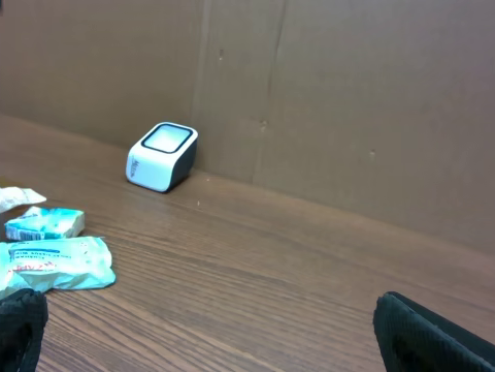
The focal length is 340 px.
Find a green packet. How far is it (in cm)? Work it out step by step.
Position in the image: (62, 264)
Edges: (42, 240), (48, 289)
Apparent size = √((48 - 42)² + (289 - 240)²) = 49 px
True size ≈ 5.3 cm
Depth = focal length × true size / apparent size = 340 × 5.3 / 49 = 36.8 cm
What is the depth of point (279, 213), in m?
0.556
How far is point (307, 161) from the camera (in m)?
0.597
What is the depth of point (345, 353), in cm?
31.4
